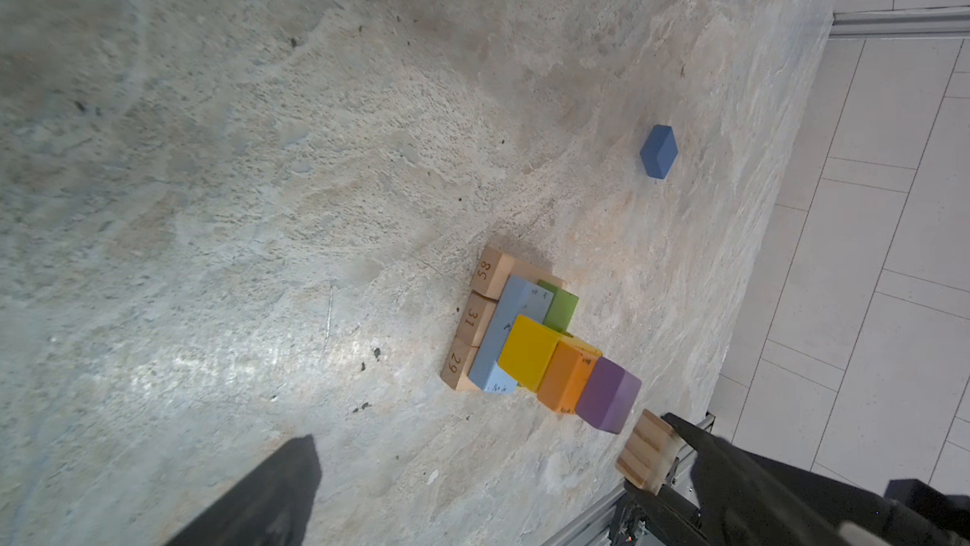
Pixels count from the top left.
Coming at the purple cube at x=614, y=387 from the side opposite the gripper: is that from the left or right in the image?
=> Right
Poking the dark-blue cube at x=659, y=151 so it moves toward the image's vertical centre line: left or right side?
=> Right
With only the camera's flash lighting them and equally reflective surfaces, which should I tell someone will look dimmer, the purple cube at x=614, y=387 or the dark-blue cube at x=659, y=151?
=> The dark-blue cube
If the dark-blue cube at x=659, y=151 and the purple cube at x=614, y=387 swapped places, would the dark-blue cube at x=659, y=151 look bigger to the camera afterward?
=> Yes
